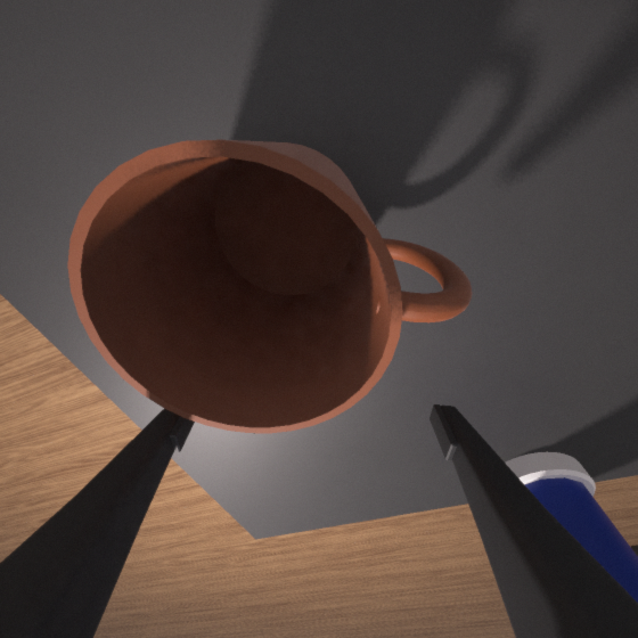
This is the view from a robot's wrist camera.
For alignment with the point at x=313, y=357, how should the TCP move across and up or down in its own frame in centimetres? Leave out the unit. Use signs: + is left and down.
(0, -1)

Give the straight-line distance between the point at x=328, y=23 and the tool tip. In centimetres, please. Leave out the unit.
17

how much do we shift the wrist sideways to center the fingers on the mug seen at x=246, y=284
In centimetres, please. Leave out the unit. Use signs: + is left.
4

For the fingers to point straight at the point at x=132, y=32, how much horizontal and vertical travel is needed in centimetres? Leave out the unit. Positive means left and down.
(8, -14)

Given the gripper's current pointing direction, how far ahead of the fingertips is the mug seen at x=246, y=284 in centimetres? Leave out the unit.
9

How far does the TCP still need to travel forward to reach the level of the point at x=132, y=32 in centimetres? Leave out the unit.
9

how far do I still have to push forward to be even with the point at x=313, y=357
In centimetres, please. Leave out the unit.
2

